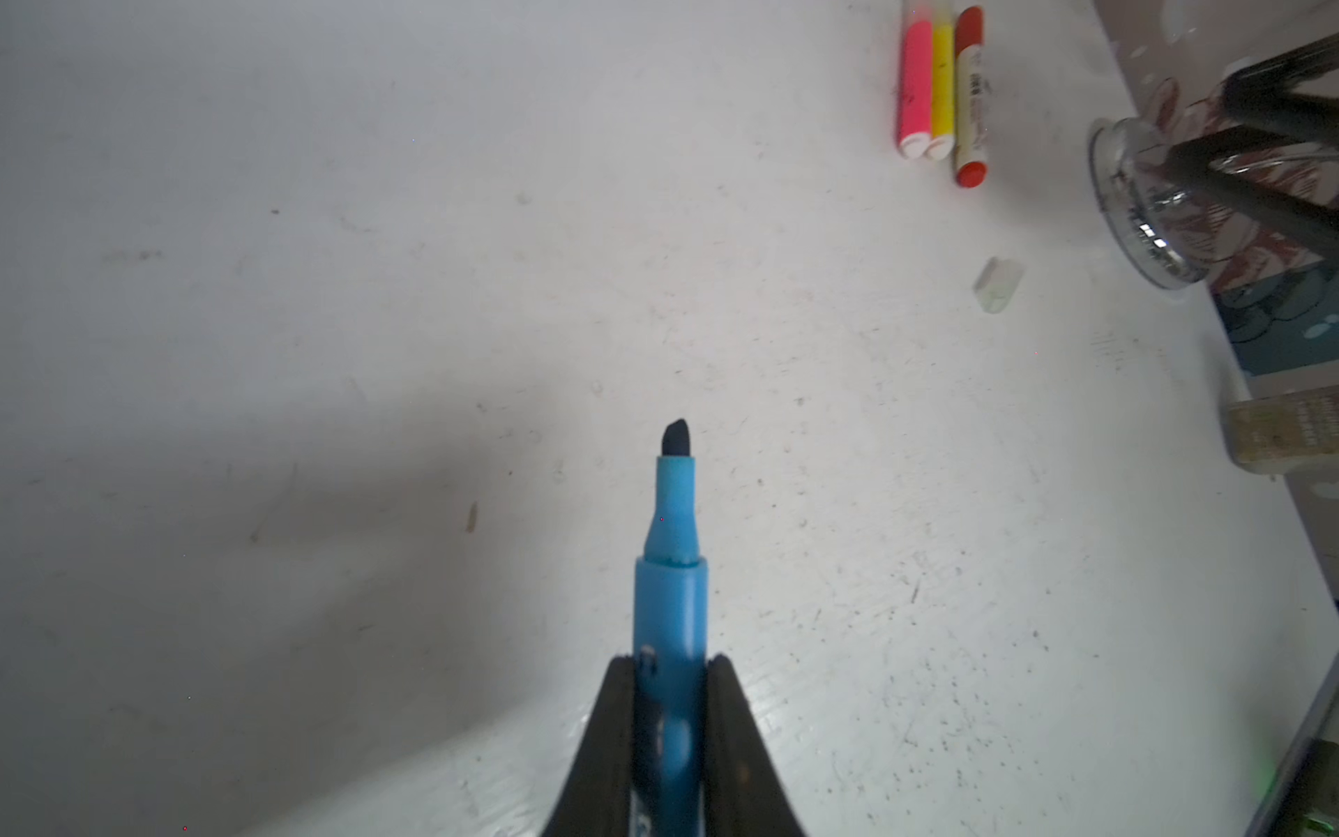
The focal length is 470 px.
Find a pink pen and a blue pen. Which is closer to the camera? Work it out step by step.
Pink pen: at (918, 30), depth ≈ 30.2 cm
Blue pen: at (671, 568), depth ≈ 8.8 cm
Comparison: 8.8 < 30.2
Closer to the camera: blue pen
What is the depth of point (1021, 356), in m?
0.288
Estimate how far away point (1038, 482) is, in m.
0.268
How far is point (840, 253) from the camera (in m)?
0.238
